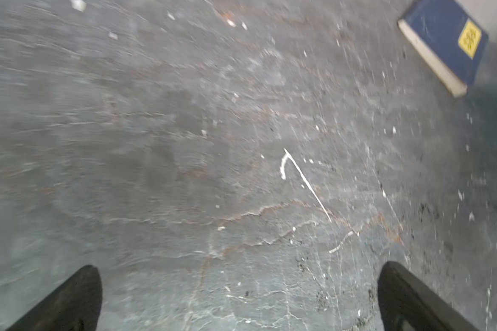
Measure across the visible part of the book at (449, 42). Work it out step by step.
Physical size ~ 13.2 cm
Opposite edges: (413, 3), (476, 71)
Size in pixels = sqrt((476 - 413)**2 + (71 - 3)**2) = 93 px
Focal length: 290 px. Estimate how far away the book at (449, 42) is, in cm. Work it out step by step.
Distance = focal length * physical size / size in pixels = 290 * 13.2 / 93 = 41.2 cm
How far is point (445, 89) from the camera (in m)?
0.403
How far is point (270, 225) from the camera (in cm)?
22.3
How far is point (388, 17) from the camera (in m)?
0.403
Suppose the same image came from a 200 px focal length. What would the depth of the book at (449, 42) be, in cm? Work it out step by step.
Distance = focal length * physical size / size in pixels = 200 * 13.2 / 93 = 28.4 cm
